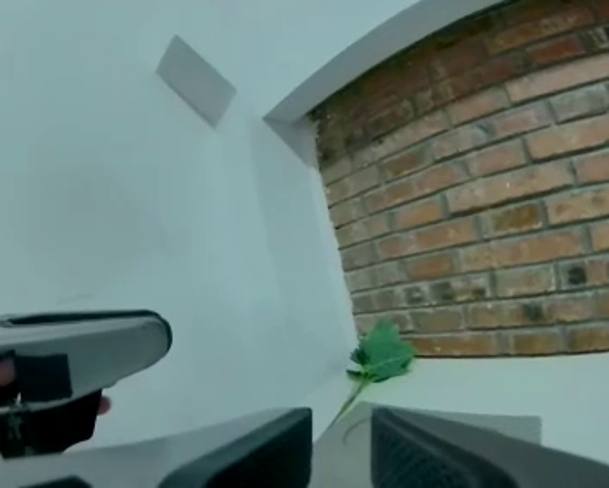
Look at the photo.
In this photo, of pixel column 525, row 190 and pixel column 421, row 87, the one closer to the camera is pixel column 525, row 190.
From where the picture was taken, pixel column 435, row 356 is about 49.0 cm away.
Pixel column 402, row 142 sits 53.4 cm from the camera.
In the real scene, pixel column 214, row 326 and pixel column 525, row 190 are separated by 69.8 cm, point to point.
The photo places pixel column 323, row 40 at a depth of 48.2 cm.
